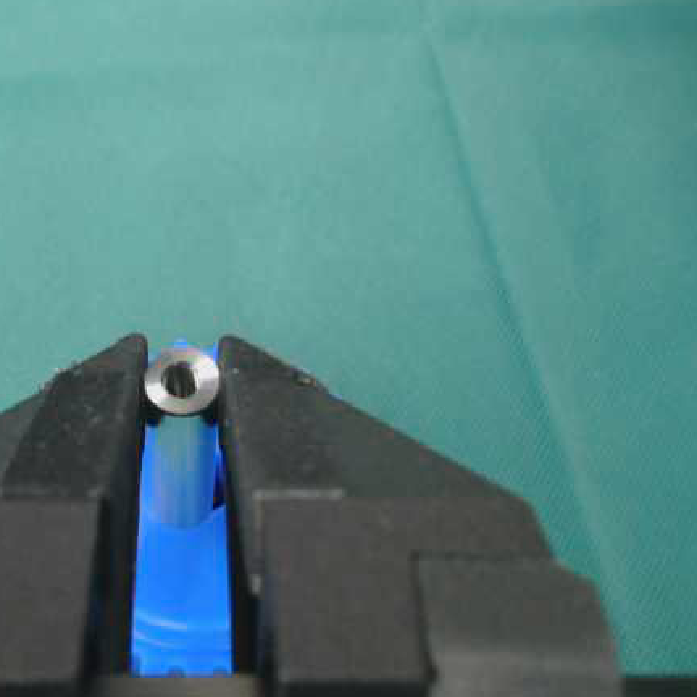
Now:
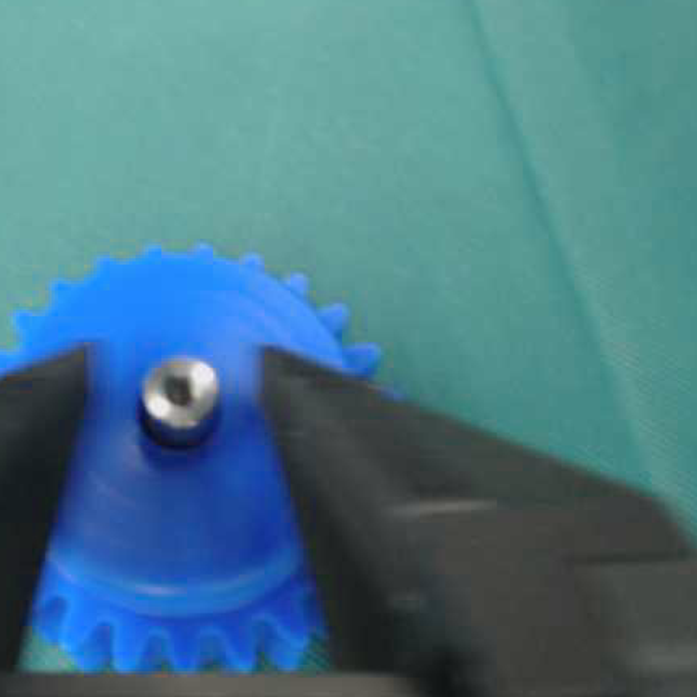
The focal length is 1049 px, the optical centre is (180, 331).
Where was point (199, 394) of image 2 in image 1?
moved
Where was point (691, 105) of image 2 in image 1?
[640, 227]
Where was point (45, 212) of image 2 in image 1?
[87, 303]
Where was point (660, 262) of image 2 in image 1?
[609, 362]
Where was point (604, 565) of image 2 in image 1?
on the gripper
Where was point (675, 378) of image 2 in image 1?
[618, 462]
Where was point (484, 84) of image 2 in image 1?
[464, 204]
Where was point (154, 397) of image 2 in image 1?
moved
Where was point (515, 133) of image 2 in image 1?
[489, 246]
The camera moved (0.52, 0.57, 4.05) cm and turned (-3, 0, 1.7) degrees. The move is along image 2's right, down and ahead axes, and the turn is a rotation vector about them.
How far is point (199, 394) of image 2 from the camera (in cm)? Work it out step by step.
In image 1: it moved, so can't triangulate
Depth by eye ≈ 15.7 cm
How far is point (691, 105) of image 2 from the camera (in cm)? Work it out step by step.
In image 1: (640, 227)
Lens distortion: small
Without the rotation = (640, 227) rotated by (3, 0, -1.7) degrees = (639, 157)
Parallax in x = 639 − 691 = -52 px
Pixels from centre = 639 − 180 = 459 px
Depth = (focal length × move right − pixels from centre × move ahead) / parallax = (1049 × 0.52 − 459 × 4.05) / (-52) = (545.48 − 1858.95) / (-52) = -1313.47 / (-52) = 25.3 cm
